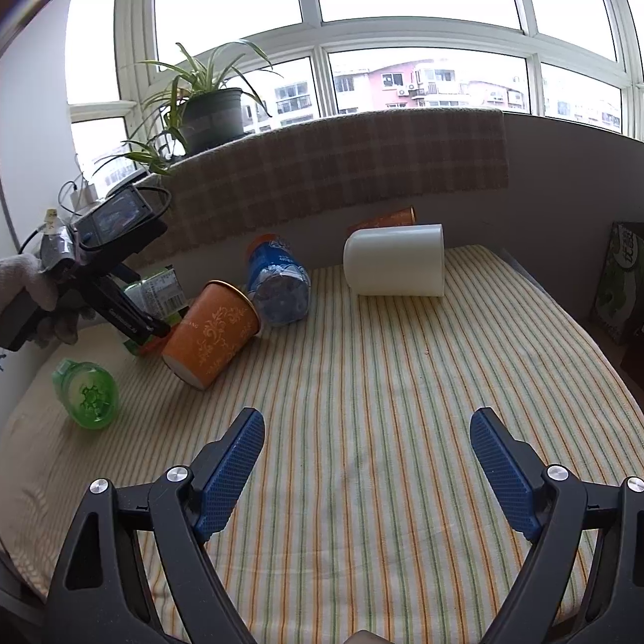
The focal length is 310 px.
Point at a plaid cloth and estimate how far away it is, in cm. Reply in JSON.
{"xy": [264, 180], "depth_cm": 35.5}
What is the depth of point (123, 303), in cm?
21.3
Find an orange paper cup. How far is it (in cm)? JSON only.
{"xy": [220, 323], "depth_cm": 24.0}
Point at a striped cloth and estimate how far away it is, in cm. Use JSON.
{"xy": [369, 519], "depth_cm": 14.9}
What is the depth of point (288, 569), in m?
0.126
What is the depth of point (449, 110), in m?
0.324
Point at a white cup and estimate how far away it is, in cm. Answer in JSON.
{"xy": [402, 260], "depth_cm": 27.6}
